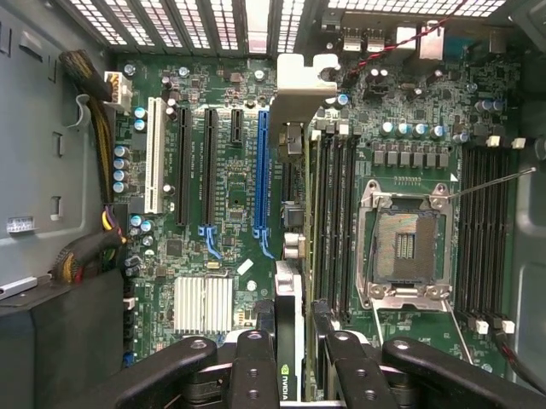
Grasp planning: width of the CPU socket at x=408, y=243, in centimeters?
That'd be about 7.7 centimeters.
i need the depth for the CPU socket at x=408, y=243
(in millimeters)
Maybe 268 millimeters.
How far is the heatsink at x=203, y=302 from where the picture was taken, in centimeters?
Depth: 26.1 centimeters.
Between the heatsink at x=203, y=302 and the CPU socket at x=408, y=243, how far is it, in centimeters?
Roughly 16.8 centimeters in a straight line.
